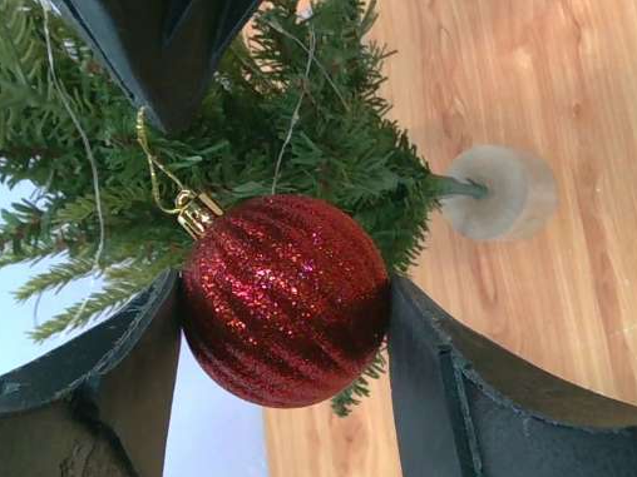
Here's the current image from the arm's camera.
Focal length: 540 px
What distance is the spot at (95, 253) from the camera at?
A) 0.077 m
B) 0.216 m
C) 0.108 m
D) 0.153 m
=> B
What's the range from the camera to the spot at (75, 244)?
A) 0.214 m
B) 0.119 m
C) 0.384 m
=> A
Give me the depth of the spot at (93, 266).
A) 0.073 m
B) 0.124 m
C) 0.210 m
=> C
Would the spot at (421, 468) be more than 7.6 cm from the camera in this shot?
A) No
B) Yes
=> B
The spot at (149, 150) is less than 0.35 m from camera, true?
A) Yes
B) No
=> A
